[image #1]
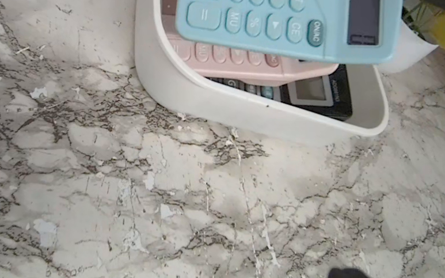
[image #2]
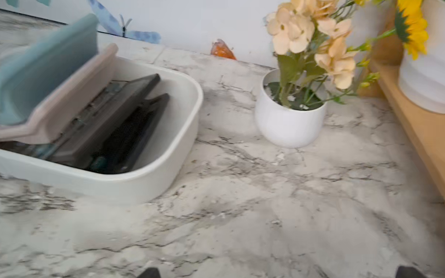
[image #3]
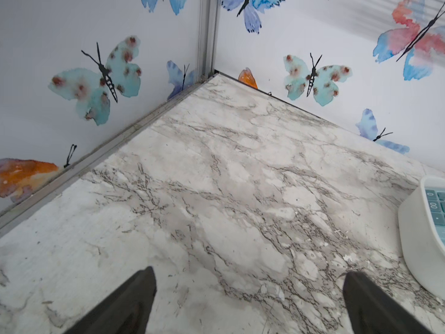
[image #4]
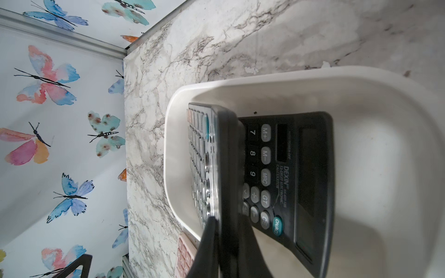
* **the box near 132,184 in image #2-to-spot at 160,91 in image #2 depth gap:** 11.0 centimeters.
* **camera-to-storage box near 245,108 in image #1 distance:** 30.7 centimeters.
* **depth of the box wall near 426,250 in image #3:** 21.2 centimeters.
